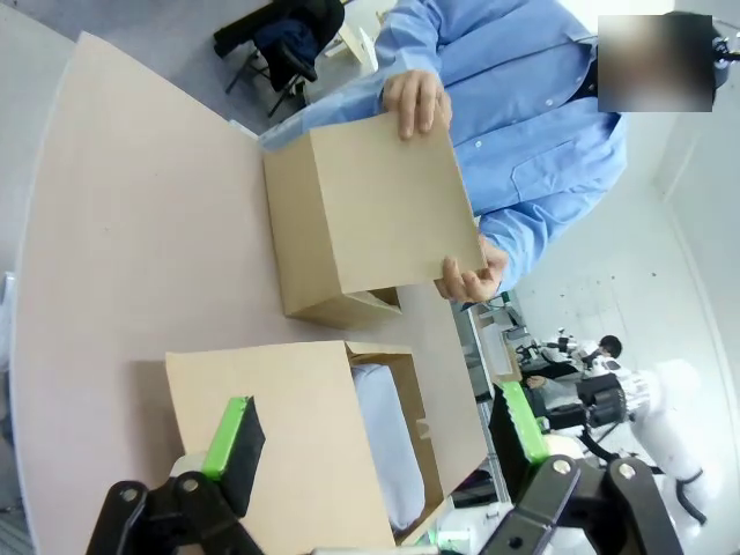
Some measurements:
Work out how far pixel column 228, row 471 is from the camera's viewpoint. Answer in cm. 9.9 centimetres
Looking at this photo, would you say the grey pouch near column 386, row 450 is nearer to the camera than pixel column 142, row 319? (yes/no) no
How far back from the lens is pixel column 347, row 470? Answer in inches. 14.4 inches
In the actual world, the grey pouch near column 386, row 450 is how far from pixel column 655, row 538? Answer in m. 0.419 metres
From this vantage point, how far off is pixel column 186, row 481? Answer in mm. 89 millimetres
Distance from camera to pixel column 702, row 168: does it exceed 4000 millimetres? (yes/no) no
